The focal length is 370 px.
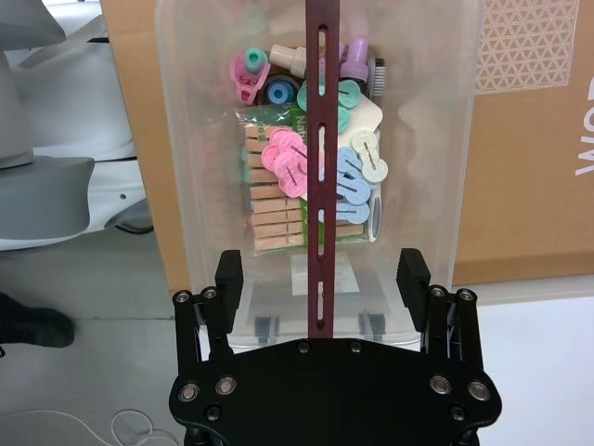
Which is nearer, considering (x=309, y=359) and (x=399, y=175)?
(x=309, y=359)

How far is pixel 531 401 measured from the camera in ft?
1.489

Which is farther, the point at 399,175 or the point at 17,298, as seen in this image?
the point at 17,298

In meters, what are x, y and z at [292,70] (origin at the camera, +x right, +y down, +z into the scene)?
(-0.002, -0.145, 0.343)

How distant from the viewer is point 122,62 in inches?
14.24

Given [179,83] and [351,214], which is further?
[351,214]

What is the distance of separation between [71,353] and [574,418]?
1221 millimetres

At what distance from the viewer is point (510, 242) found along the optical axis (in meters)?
0.421

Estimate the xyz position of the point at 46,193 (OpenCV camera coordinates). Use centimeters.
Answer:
(-24.7, -3.0, 35.9)

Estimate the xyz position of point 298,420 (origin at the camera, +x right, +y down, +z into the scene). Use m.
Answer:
(0.001, 0.054, 0.099)

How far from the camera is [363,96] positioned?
0.351 meters

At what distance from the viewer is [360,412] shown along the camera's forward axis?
0.332ft

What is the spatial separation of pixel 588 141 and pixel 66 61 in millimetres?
631

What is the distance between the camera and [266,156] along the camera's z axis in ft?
1.135

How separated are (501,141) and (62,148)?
22.24 inches

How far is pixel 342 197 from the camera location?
1.176ft

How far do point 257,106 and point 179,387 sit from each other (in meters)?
0.298

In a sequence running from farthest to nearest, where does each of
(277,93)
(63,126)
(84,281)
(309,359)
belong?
(84,281), (63,126), (277,93), (309,359)

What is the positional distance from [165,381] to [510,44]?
3.910 feet

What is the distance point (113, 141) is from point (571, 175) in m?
0.581

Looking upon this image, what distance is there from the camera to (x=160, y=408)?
1.160 m

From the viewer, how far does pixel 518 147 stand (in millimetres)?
384

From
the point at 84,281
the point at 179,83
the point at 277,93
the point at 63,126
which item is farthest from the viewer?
the point at 84,281
